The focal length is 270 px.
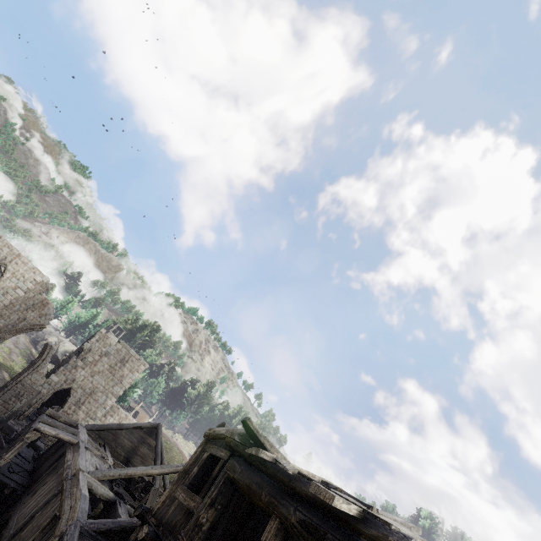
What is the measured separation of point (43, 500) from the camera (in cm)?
1228

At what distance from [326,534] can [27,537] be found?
42.6 feet

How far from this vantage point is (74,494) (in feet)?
35.1

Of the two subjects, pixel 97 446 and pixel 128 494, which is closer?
pixel 128 494

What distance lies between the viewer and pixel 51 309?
85.0 ft

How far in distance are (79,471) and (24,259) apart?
69.7ft

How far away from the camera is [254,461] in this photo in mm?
6645

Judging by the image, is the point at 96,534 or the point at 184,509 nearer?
the point at 184,509

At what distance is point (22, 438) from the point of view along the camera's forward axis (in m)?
16.5

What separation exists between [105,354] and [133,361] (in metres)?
2.92

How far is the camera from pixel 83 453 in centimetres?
1493

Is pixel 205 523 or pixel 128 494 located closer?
pixel 205 523

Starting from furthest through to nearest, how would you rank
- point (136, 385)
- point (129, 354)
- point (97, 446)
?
point (136, 385) > point (129, 354) > point (97, 446)

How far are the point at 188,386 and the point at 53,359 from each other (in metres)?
28.1

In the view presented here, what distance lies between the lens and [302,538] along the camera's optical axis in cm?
484

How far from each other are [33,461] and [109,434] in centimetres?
448

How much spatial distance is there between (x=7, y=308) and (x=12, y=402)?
803cm

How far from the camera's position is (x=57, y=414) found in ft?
63.3

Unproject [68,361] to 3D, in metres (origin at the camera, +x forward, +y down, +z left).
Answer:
(26.23, 8.81, 19.63)

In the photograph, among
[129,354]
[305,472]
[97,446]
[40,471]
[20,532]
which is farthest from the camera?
[129,354]

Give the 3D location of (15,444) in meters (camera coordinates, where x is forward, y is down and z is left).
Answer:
(16.34, 10.50, 15.40)

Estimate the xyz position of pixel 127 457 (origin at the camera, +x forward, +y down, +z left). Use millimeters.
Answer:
(21203, 14677, 11231)

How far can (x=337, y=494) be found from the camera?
4742mm
